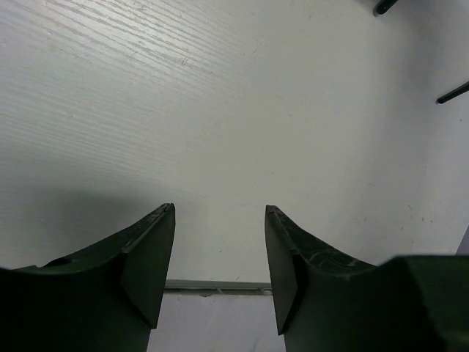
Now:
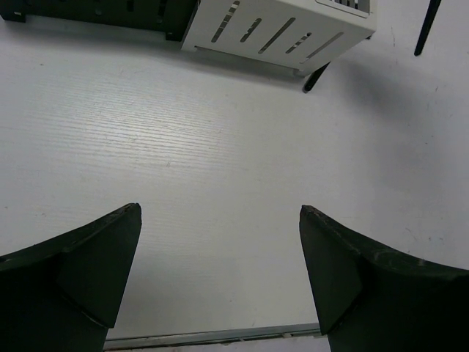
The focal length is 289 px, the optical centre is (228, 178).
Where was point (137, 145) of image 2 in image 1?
[145, 18]
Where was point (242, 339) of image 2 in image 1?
[219, 290]
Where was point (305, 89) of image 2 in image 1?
[378, 10]
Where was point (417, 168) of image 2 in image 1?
[442, 145]
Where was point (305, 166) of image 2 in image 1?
[343, 113]
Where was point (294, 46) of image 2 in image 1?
out of view
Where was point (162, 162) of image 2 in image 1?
[176, 55]
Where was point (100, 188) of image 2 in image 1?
[78, 69]
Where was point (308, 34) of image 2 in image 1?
out of view
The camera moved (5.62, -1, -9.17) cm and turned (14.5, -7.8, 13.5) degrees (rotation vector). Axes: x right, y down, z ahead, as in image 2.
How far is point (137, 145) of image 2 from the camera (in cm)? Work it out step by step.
Match in image 1: (145, 18)
Lens distortion: small
Corrected for the turn = (145, 18) rotated by (-14.5, 7.8, -13.5) degrees = (169, 122)
Shift in x = 169 - 137 = 32 px
Pixels from centre = 169 - 228 = -59 px
Depth = (focal length * move right - pixels from centre * move ahead) / shift = (289 * 5.62 - (-59) * (-9.17)) / 32 = (1624.18 - 541.03) / 32 = 1083.15 / 32 = 33.8 cm
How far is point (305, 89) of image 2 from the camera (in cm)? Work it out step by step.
Match in image 1: (378, 10)
Lens distortion: small
Corrected for the turn = (378, 10) rotated by (-14.5, 7.8, -13.5) degrees = (375, 57)
Shift in x = 375 - 305 = 70 px
Pixels from centre = 375 - 228 = 147 px
Depth = (focal length * move right - pixels from centre * move ahead) / shift = (289 * 5.62 - 147 * (-9.17)) / 70 = (1624.18 - (-1347.99)) / 70 = 2972.17 / 70 = 42.5 cm
